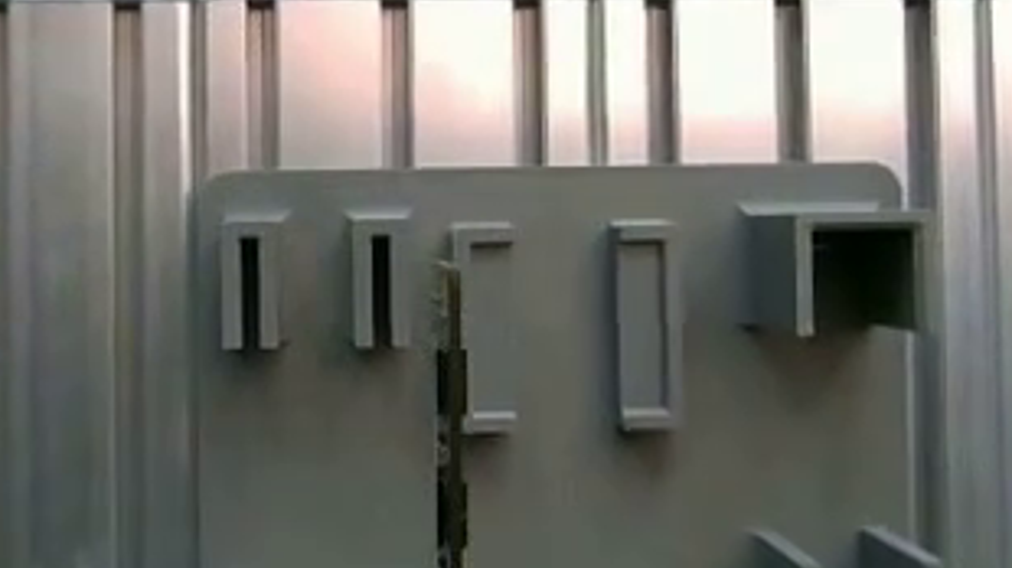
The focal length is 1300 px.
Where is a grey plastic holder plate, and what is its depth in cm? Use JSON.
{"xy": [670, 458], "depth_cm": 37.7}
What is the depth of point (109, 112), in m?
0.384
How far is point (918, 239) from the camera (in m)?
0.345
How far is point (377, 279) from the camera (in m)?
0.366
